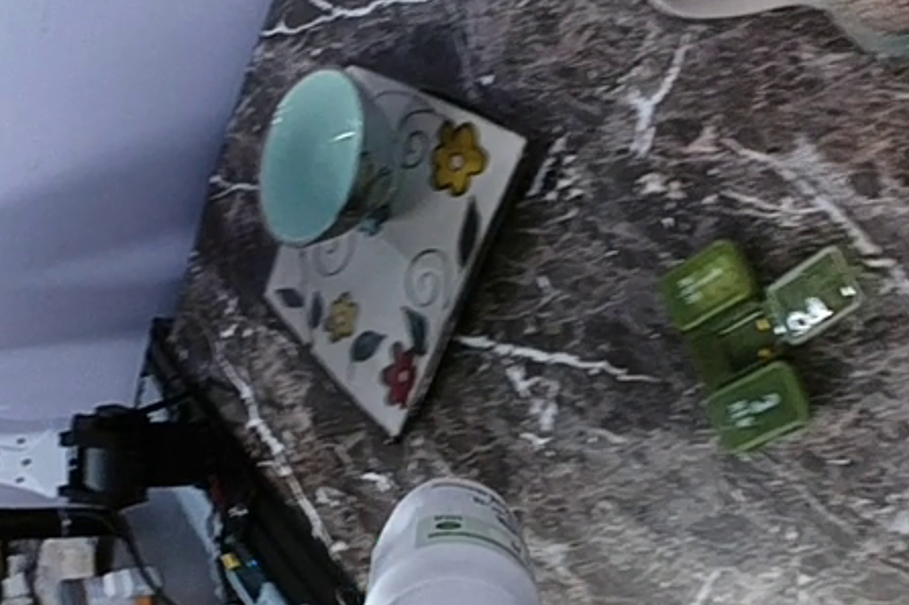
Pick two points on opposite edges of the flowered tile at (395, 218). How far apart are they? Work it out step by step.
Physical span: about 20.5 cm
Edges: (332, 378), (443, 100)
Span in pixels = sqrt((443 - 332)^2 + (378 - 100)^2) = 299 px
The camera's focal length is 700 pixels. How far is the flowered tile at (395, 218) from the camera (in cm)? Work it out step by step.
Distance = focal length * physical span / span in pixels = 700 * 20.5 / 299 = 48.0 cm
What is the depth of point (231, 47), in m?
0.69
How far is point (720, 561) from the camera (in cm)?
29.3
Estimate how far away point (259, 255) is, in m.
0.61
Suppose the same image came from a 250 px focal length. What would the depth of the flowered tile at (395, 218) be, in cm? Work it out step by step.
Distance = focal length * physical span / span in pixels = 250 * 20.5 / 299 = 17.1 cm
